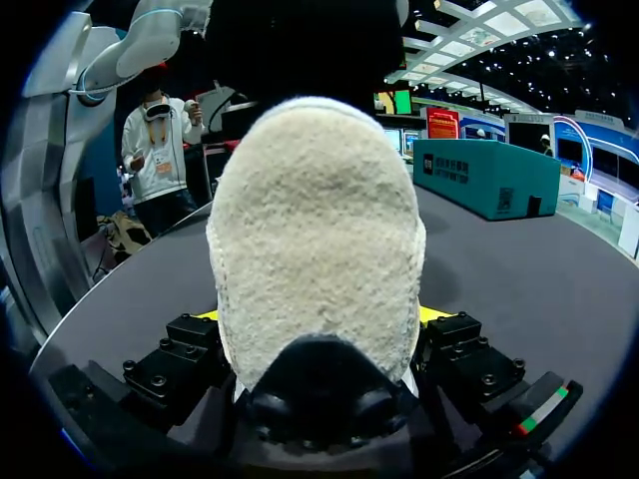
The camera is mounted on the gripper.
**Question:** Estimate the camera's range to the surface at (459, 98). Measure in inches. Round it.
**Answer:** Looks like 211 in.

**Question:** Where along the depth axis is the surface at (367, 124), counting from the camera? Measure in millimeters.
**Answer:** Around 52 mm.

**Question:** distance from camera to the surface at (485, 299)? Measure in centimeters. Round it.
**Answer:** It's about 13 cm away.

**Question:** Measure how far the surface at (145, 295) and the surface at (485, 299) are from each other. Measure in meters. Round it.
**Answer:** My estimate is 0.33 m.

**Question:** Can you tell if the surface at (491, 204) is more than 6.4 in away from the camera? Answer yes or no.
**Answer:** Yes

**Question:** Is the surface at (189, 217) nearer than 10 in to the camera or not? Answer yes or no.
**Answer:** No

